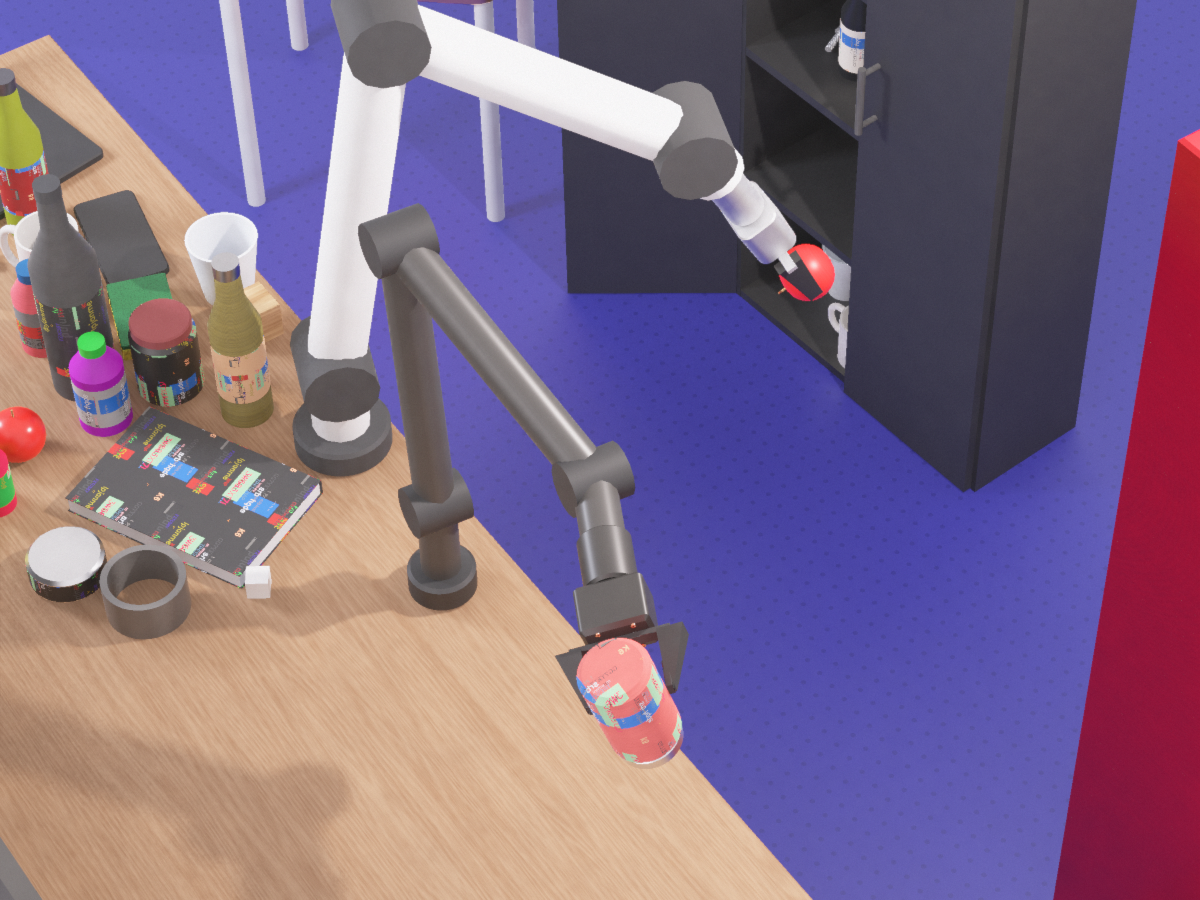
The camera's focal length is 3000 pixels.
The distance from the camera to the spot at pixel x=947, y=785 is 13 ft.
The camera is separated from the jar located at x=630, y=703 by 9 ft.
The Euclidean distance from the bottle located at x=100, y=387 to the jar located at x=630, y=703 measures 3 ft.
The distance from the spot at pixel x=665, y=633 to the spot at pixel x=21, y=413 is 3 ft.
The camera depth at the spot at pixel x=610, y=570 is 9 ft.
